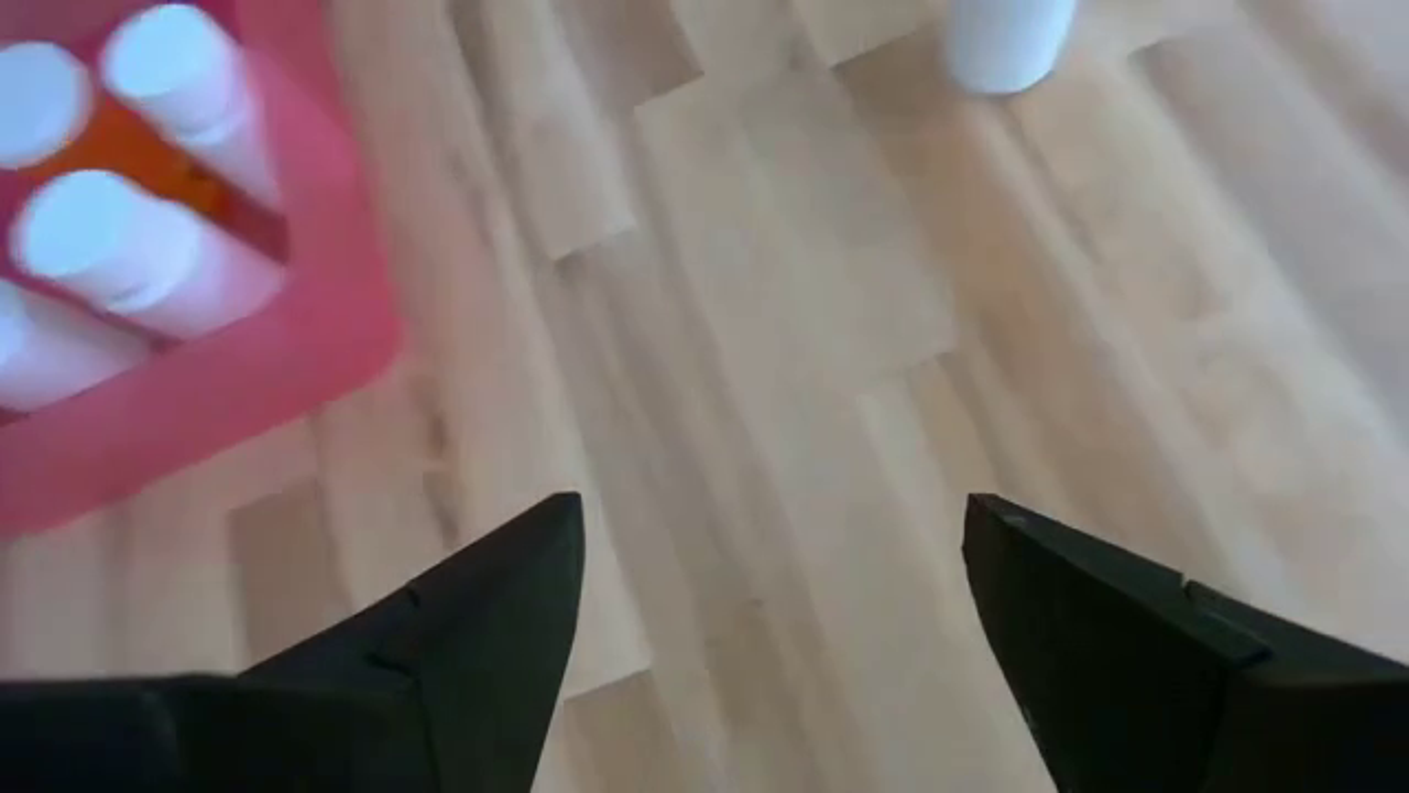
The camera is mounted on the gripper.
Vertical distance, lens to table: 22.2 centimeters.
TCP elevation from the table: 11.1 centimeters.
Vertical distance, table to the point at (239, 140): 3.1 centimeters.
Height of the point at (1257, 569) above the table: 0.0 centimeters.
